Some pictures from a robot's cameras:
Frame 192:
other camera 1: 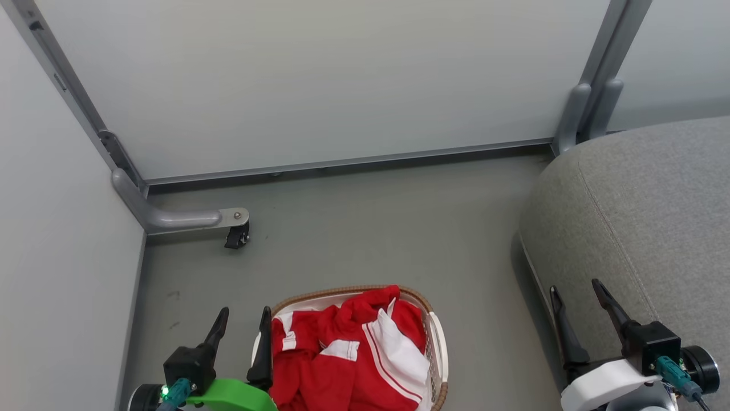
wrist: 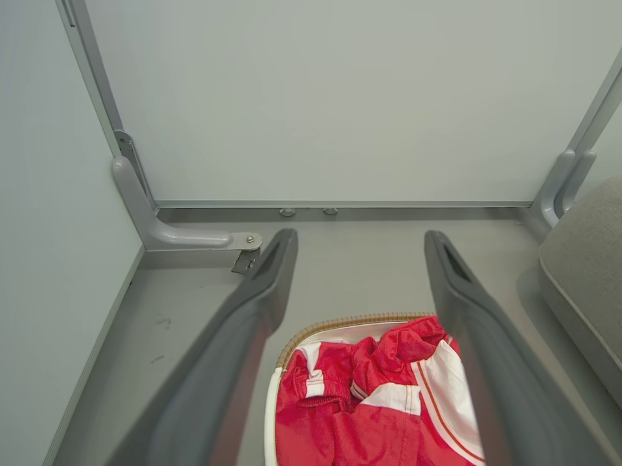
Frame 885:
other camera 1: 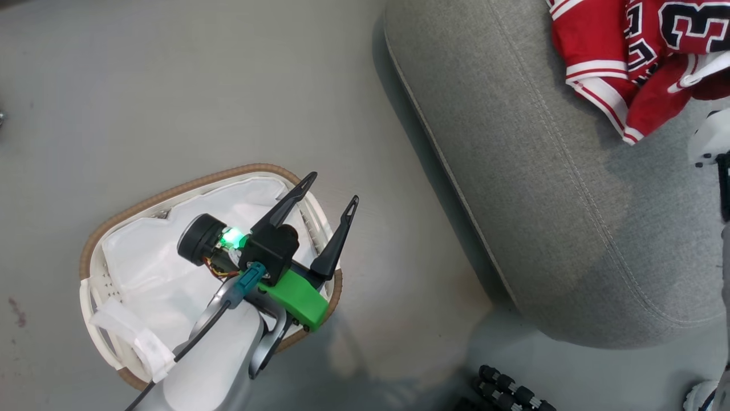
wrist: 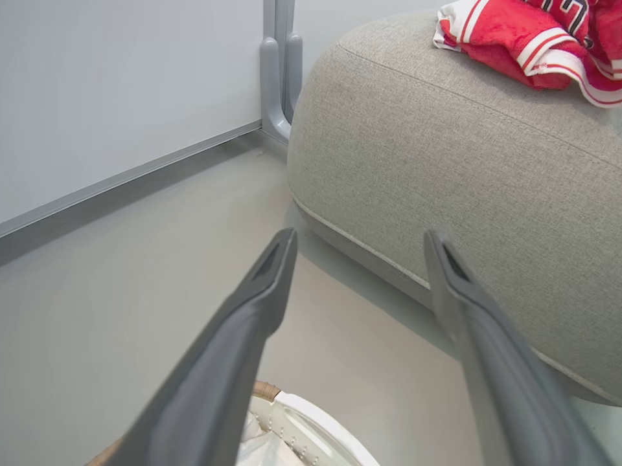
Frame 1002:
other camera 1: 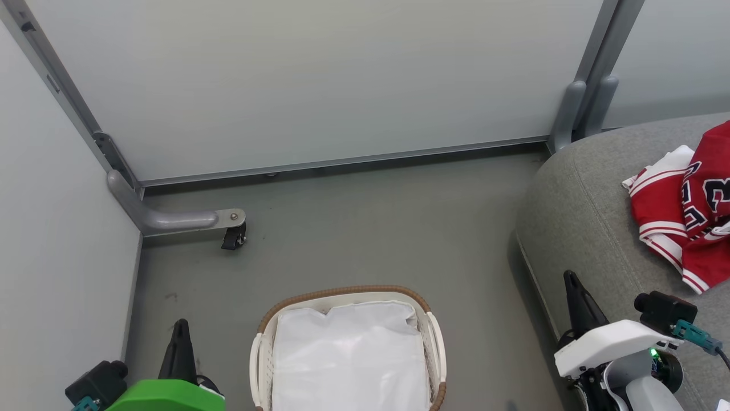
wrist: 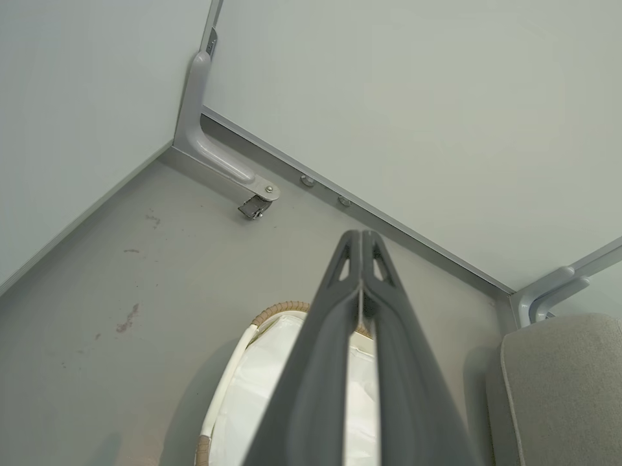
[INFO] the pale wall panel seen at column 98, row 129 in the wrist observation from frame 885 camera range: 46 centimetres
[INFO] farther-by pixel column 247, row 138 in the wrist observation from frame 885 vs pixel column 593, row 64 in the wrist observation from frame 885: 52 centimetres
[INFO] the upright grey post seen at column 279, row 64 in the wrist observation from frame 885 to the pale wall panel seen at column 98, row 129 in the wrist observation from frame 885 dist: 35 centimetres
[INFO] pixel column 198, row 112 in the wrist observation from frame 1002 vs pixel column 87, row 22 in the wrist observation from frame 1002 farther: Pixel column 198, row 112 in the wrist observation from frame 1002
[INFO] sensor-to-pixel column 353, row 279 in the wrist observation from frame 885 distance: 51 centimetres
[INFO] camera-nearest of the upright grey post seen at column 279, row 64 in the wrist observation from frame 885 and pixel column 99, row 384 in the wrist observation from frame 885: Pixel column 99, row 384 in the wrist observation from frame 885
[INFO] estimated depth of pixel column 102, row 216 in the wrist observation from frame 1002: 54 centimetres
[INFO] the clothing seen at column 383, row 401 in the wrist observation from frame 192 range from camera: 35 centimetres
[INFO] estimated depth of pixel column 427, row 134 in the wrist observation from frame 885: 29 centimetres
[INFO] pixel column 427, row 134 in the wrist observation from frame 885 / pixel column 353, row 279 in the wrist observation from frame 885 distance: 29 centimetres
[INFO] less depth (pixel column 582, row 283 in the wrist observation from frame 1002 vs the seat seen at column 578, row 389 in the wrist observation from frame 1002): The seat seen at column 578, row 389 in the wrist observation from frame 1002
